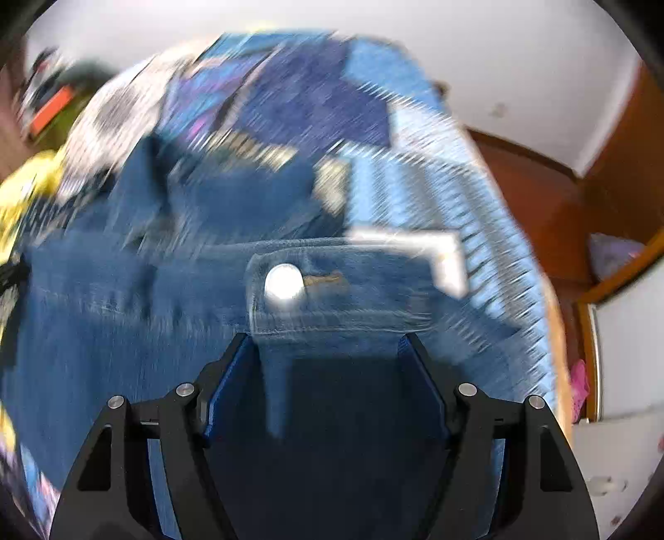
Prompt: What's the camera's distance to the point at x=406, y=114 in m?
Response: 0.326

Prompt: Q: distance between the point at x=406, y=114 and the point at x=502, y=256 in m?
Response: 0.278

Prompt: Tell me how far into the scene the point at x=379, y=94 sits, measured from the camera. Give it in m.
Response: 0.328

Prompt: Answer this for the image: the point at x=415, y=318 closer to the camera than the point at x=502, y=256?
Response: yes

